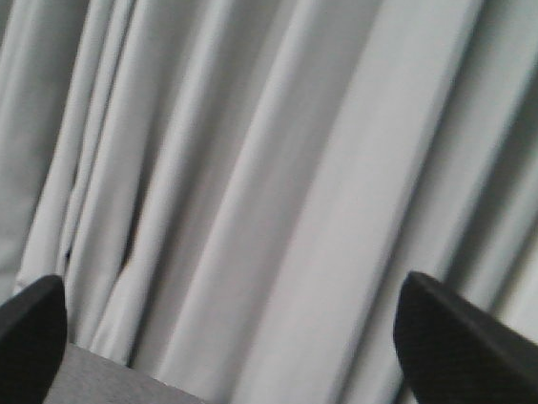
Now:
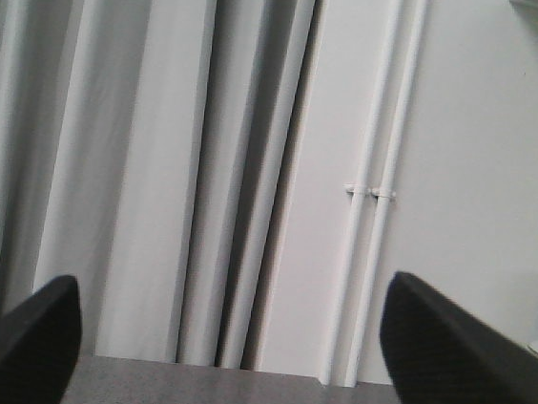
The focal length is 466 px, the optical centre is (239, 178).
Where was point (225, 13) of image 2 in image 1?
[491, 14]
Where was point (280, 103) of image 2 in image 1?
out of view
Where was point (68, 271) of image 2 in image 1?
[220, 310]
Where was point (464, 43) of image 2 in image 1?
out of view
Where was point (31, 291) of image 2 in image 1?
[177, 319]
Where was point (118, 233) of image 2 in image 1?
[285, 278]
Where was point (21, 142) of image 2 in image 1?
[196, 151]
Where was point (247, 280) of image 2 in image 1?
hidden
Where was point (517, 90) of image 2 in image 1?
out of view
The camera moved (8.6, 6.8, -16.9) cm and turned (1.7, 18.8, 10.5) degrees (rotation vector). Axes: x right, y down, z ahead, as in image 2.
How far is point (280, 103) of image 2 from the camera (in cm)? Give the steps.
Same point in image 1: out of view, so can't triangulate
Depth by eye ~ 81.0 cm
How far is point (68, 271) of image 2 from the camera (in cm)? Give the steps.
Same point in image 1: (220, 310)
Lens distortion: small
Corrected for the turn = (220, 310) rotated by (-1.7, -18.8, -10.5) degrees = (87, 350)
Disparity in y = 350 - 271 = 79 px
Pixels from centre = 350 - 178 = 172 px
Depth = (focal length * move down - pixels from centre * move ahead) / disparity = (466 * 6.8 - 172 * (-16.9)) / 79 = (3168.8 - (-2906.8)) / 79 = 6075.6 / 79 = 76.9 cm
